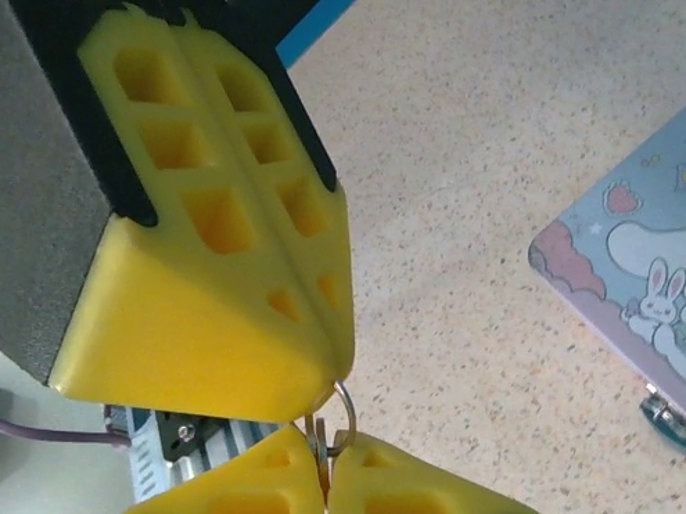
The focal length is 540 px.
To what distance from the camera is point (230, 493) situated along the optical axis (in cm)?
7.1

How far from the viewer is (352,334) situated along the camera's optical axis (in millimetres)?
85

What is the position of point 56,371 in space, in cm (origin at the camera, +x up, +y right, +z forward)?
(-1.6, -4.1, 7.5)

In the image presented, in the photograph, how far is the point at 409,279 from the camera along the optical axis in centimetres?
39.8

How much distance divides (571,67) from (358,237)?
0.20 metres

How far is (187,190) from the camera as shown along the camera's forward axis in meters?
0.07

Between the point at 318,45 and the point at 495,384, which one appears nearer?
the point at 495,384

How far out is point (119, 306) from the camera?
0.219ft

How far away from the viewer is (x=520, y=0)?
45.7 centimetres

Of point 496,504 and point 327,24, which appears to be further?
point 327,24

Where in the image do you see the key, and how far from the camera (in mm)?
(319, 438), 87 mm

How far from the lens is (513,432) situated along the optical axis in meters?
0.31

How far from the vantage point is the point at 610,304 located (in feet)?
0.78

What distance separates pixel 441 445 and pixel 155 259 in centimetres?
30.1

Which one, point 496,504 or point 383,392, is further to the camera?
point 383,392

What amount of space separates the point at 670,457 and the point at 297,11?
0.61 m

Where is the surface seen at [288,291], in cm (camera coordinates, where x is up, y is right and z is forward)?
(-0.5, -0.8, 7.7)
